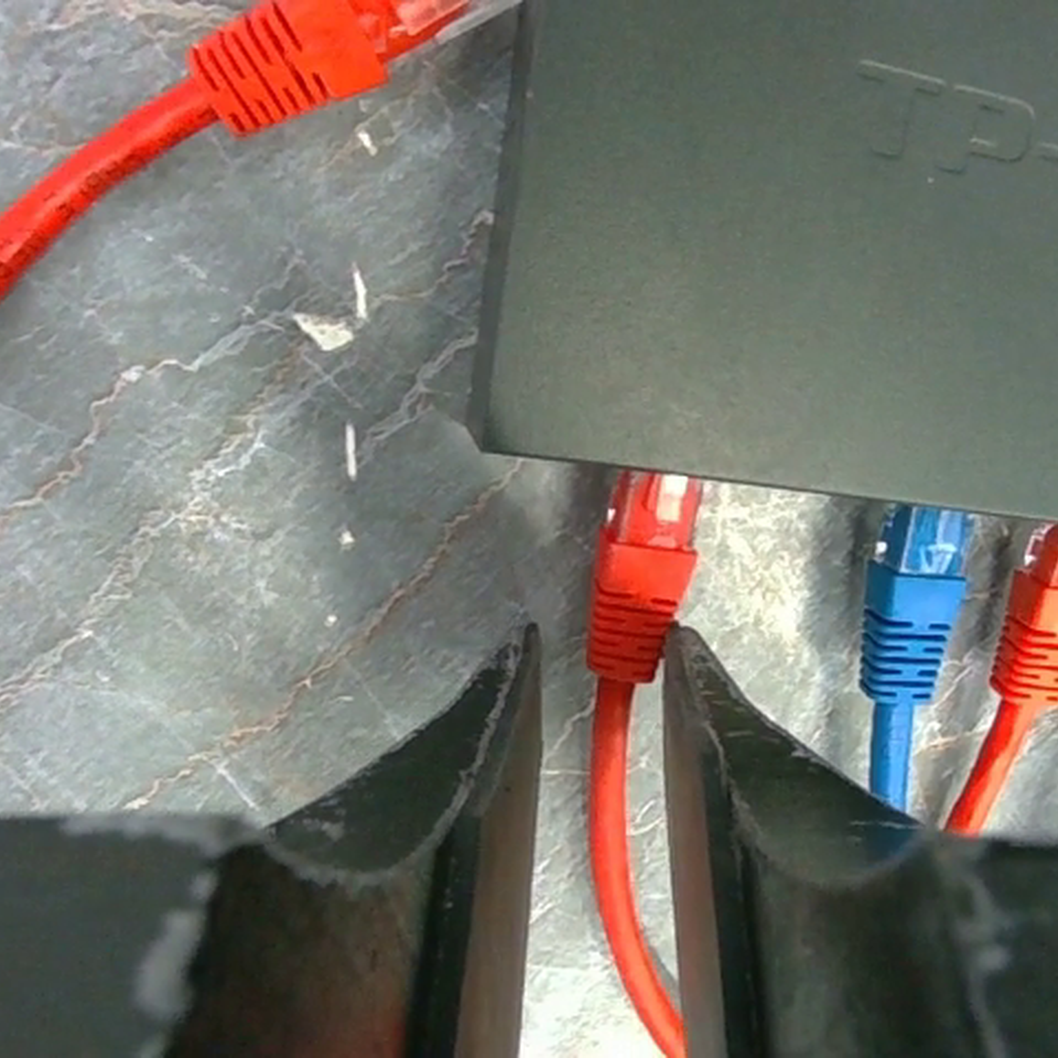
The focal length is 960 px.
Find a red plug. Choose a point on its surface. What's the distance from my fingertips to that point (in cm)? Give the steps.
Where the fingertips would meet: at (602, 651), depth ≈ 14.9 cm
Red plug: at (649, 556), depth ≈ 14.1 cm
Forward = object depth − fingertip depth = 14.1 − 14.9 = -0.8 cm
Right of the fingertips ≈ 0.7 cm
Down from the fingertips ≈ -1.5 cm
Total distance = √(forward² + right² + down²) = √((-0.8)² + 0.7² + (-1.5)²) = 1.8 cm
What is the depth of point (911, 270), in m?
0.13
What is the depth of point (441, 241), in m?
0.14
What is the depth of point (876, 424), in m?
0.13
